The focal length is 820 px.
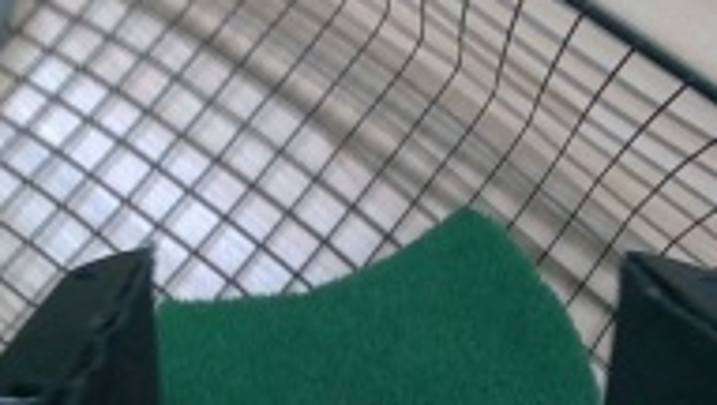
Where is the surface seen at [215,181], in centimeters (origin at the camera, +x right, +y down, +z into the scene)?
(-4.1, -0.6, 23.2)

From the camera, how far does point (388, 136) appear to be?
0.781ft

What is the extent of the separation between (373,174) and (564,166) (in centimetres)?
5.5

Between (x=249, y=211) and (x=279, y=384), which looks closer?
(x=279, y=384)

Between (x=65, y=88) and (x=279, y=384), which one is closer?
(x=279, y=384)

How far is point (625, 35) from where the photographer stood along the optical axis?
16.7 cm

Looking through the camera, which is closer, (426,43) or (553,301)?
(553,301)

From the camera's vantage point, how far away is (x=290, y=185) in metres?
0.232

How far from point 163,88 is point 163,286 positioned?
0.061 metres

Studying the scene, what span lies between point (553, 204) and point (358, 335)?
77 mm

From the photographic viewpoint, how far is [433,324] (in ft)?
0.623

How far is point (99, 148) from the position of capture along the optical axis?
235 mm

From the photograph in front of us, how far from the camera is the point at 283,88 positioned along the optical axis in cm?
24.3

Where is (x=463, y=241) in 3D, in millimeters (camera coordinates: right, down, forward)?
(25, 10, 201)

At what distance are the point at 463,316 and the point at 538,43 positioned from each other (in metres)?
0.099

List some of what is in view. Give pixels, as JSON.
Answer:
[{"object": "black wire basket", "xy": [564, 118]}]

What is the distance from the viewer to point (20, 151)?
23.4 cm

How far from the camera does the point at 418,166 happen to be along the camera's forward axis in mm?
235
